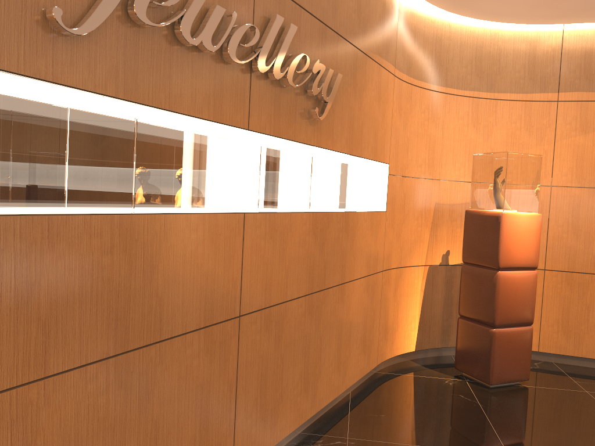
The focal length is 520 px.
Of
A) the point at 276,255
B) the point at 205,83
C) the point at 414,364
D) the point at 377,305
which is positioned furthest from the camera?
the point at 414,364

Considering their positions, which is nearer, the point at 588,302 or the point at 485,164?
the point at 485,164

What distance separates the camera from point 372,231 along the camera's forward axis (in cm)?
413

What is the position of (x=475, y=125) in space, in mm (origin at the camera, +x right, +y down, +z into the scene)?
(1754, -961, 5090)

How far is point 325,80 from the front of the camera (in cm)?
307

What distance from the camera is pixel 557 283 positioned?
5.11 meters

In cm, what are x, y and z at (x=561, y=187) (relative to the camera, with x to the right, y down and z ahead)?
(259, -35, 506)

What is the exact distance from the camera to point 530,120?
16.8 ft

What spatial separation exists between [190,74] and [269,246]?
102cm

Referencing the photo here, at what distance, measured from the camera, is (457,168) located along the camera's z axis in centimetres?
507

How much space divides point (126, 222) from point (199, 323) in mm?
628

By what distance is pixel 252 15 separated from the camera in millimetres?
2466

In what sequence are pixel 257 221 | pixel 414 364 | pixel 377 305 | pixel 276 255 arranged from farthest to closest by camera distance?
pixel 414 364 > pixel 377 305 > pixel 276 255 > pixel 257 221

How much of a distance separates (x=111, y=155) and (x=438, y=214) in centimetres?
381

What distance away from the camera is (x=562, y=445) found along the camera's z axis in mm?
3383

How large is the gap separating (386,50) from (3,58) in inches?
127

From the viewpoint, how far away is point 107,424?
1853mm

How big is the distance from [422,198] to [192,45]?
328cm

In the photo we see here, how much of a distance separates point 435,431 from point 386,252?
1.53 m

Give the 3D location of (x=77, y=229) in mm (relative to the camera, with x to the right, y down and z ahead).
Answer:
(-719, 20, 1685)

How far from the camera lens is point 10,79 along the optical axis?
1460 mm

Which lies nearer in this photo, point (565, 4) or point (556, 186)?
point (565, 4)

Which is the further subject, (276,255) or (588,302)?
(588,302)
